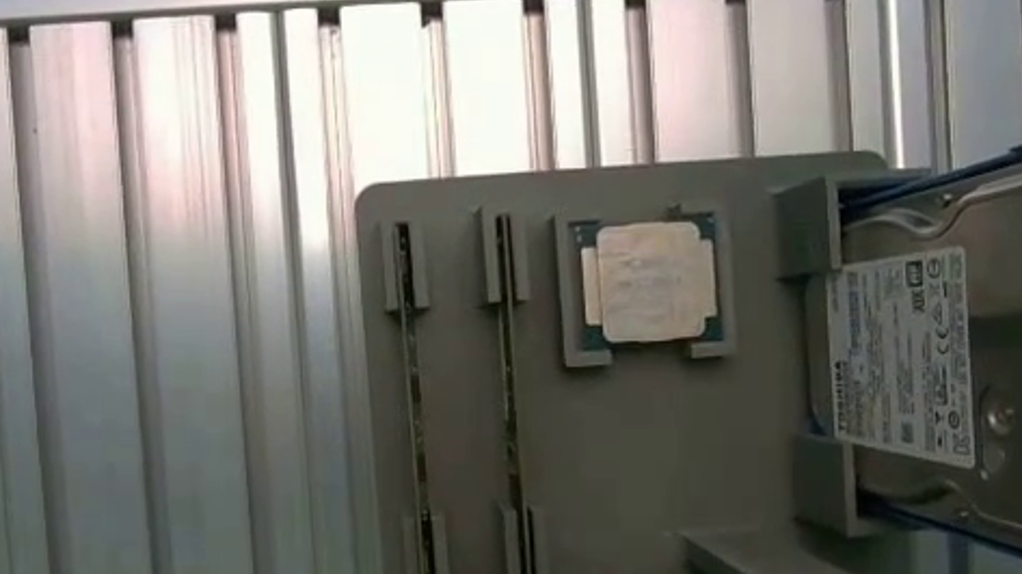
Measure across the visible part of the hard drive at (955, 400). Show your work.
Physical span ~ 10.2 cm
Opposite edges: (955, 178), (955, 529)
Span in pixels = 529 - 178 = 351 px
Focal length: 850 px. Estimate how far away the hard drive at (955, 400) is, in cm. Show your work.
Depth = focal length * physical span / span in pixels = 850 * 10.2 / 351 = 24.7 cm
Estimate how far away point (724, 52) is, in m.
0.332
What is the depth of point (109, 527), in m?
0.330
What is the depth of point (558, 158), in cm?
33.1
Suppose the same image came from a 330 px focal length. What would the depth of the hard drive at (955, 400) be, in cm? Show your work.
Depth = focal length * physical span / span in pixels = 330 * 10.2 / 351 = 9.6 cm
